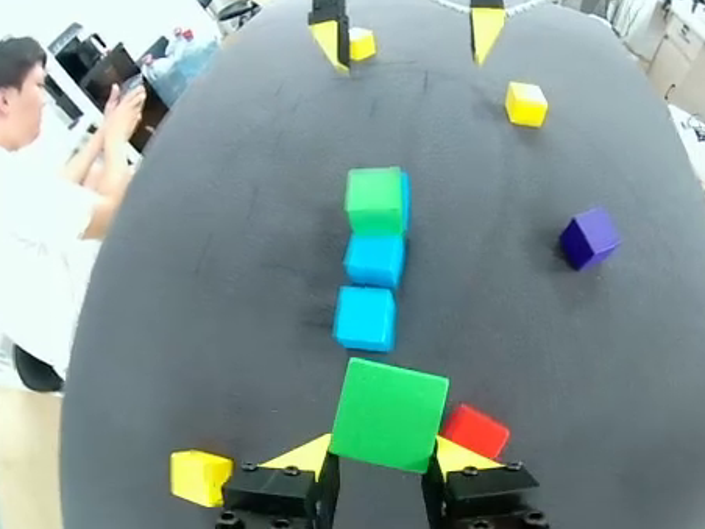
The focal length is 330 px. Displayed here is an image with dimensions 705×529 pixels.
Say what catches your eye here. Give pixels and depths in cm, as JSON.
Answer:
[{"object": "green cube", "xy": [389, 415], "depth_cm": 8.6}]

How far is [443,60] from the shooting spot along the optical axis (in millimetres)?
325

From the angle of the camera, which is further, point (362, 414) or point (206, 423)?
point (206, 423)

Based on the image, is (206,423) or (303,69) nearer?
(206,423)

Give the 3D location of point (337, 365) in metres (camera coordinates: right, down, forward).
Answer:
(-0.010, 0.065, 0.206)

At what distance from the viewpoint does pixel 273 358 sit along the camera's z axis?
0.708 ft

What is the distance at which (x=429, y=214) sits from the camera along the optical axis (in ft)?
0.784

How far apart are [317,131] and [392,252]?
0.167 metres

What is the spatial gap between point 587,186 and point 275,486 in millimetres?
303

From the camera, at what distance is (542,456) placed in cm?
15.6

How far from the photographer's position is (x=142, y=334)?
0.245 metres

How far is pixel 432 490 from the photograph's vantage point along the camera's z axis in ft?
0.248

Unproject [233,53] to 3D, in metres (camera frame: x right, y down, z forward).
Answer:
(-0.198, -0.350, 0.431)

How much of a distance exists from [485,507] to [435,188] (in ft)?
0.745

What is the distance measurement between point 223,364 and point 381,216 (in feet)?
0.502

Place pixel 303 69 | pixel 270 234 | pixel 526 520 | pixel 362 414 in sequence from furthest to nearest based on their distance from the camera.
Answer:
pixel 303 69 → pixel 270 234 → pixel 362 414 → pixel 526 520

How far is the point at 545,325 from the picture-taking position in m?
0.190

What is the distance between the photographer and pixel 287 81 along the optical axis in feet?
1.149
